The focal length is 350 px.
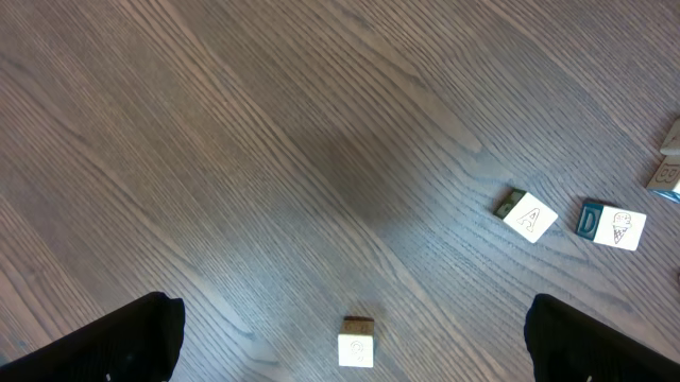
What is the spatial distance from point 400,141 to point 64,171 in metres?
0.36

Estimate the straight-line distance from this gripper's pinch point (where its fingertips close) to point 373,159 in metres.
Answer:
0.23

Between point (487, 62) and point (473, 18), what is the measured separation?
0.04m

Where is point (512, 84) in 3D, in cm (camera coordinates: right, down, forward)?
(14.7, -9.2, 29.4)

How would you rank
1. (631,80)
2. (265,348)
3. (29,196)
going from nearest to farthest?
(631,80)
(265,348)
(29,196)

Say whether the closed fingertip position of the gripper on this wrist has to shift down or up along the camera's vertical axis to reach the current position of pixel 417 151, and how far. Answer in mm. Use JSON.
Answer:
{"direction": "up", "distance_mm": 70}

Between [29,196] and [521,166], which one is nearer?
[521,166]

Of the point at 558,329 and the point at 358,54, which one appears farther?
the point at 358,54

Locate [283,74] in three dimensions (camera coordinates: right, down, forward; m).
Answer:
(-0.054, -0.110, 0.323)

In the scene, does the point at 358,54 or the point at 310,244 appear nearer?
the point at 358,54

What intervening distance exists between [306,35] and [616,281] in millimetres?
349

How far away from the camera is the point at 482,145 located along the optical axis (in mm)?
302

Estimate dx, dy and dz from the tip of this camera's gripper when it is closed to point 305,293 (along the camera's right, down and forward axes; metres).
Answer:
(-0.034, 0.066, 0.242)

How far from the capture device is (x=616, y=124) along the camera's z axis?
0.28 m

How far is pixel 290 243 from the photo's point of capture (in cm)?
33.6

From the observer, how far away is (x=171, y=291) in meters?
0.36

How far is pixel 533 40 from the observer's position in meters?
0.29

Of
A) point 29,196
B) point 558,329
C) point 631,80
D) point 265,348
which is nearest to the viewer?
point 558,329

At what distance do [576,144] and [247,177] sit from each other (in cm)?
29.6

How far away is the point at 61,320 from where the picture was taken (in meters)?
0.39

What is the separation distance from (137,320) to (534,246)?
312 mm

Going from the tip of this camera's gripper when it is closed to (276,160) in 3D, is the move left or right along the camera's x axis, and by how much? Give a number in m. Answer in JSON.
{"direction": "left", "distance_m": 0.061}

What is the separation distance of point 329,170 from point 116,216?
0.24 metres

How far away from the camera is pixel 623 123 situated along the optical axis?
0.28 metres

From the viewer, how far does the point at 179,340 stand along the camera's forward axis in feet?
0.32

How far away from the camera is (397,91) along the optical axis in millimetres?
309

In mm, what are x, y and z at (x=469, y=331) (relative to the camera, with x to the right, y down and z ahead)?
(118, 129, 317)
